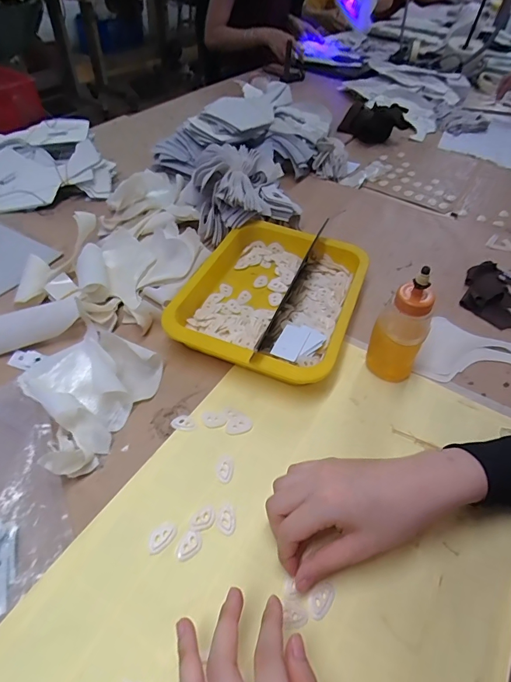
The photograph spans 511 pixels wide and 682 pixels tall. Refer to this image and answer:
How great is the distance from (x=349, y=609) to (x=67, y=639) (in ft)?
0.668

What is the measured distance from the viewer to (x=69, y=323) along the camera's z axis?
44.0 centimetres

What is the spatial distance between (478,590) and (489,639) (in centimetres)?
3.0

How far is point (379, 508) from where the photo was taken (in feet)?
0.939

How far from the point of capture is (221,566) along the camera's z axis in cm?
31.1

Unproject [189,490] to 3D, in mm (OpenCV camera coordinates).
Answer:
(-58, 132, 346)

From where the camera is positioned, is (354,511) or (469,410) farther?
(469,410)

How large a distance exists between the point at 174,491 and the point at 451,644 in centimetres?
23.7

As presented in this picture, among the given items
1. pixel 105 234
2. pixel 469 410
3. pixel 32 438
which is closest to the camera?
pixel 32 438

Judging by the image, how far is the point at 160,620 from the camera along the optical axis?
0.944ft

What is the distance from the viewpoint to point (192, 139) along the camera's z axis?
2.207ft

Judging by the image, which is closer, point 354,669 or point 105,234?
point 354,669

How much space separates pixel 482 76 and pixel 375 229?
4.213 feet

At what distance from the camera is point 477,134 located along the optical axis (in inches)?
41.62

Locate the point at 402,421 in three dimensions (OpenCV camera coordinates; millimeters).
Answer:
(152, 83, 406)

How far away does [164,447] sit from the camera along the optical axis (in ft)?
1.217

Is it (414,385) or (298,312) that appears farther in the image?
(298,312)

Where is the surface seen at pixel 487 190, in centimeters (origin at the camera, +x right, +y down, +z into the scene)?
(49.2, -31.8, 83.0)

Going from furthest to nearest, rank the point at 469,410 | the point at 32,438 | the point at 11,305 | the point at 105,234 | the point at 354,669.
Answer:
the point at 105,234 > the point at 11,305 > the point at 469,410 > the point at 32,438 > the point at 354,669

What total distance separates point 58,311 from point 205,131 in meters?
0.416

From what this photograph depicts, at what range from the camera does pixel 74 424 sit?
0.360 m

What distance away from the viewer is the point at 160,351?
0.451m

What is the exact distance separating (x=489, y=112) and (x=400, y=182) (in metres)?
0.616
